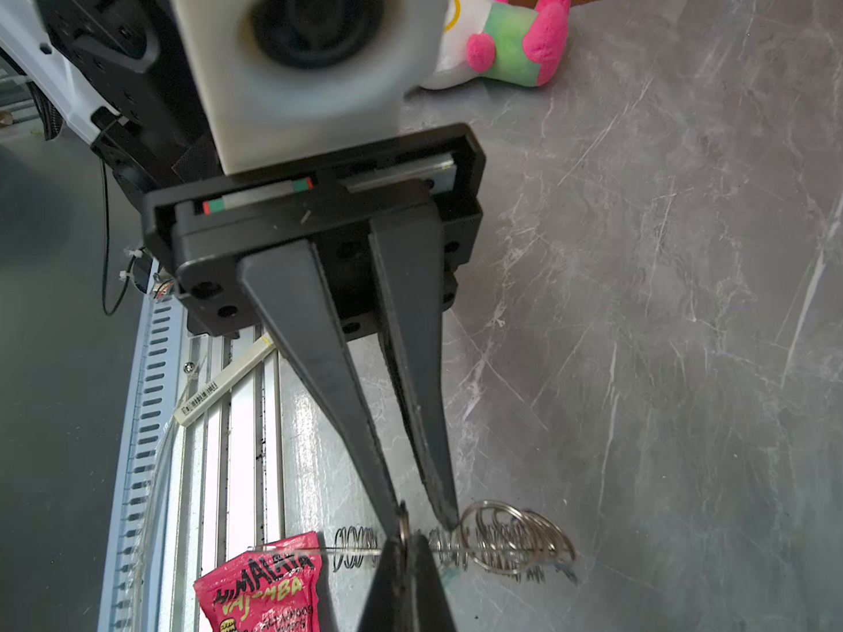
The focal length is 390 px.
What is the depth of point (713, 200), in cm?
35.8
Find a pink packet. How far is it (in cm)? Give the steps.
Pixel: (263, 616)
Opposite edges: (211, 627), (316, 605)
Span in pixels = sqrt((316 - 211)**2 + (627 - 605)**2) = 107 px
Real span ~ 7.1 cm
Distance from the camera = focal length * real span / span in pixels = 390 * 7.1 / 107 = 25.9 cm
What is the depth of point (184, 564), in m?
0.280
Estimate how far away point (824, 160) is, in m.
0.363
